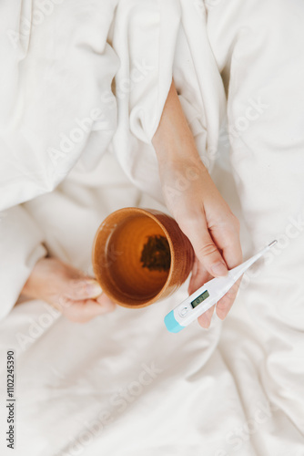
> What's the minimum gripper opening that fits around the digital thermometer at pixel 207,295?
1.7 centimetres wide.
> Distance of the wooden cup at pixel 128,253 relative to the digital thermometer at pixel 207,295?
I get 12.4 centimetres.
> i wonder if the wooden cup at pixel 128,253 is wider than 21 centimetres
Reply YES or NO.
NO
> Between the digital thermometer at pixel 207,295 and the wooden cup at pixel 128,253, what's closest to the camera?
It's the digital thermometer.
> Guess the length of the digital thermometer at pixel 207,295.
That's around 11.5 centimetres.
